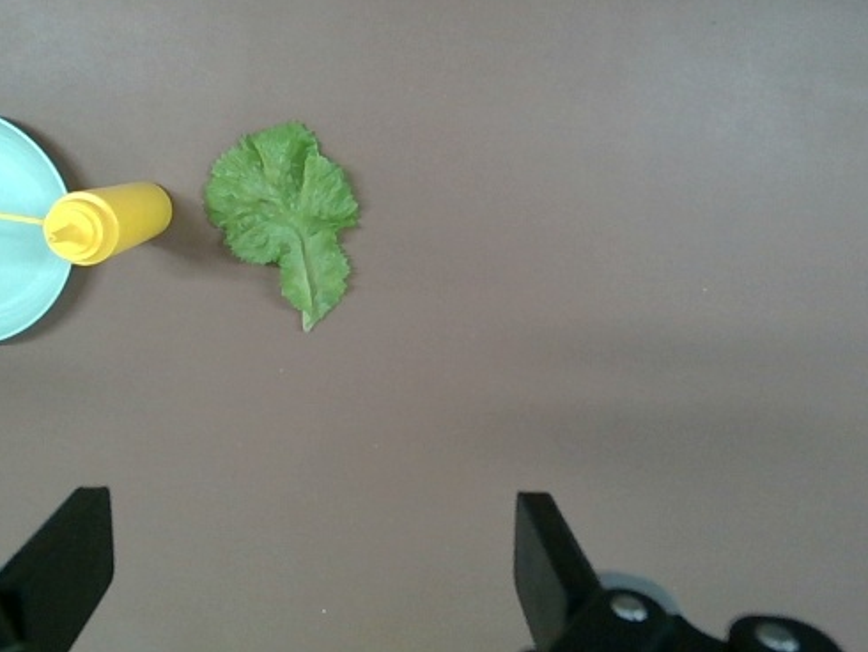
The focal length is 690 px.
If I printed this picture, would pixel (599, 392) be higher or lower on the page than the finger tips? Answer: higher
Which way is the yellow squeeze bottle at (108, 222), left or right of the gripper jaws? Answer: left
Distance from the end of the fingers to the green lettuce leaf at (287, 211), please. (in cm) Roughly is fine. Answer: 41
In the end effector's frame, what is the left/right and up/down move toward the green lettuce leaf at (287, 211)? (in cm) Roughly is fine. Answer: 5 left / 5 up
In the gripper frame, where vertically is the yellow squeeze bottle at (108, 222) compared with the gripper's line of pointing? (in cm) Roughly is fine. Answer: 5 up
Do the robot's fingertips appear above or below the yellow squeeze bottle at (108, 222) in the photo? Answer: below
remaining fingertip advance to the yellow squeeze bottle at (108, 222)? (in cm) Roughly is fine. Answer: 28
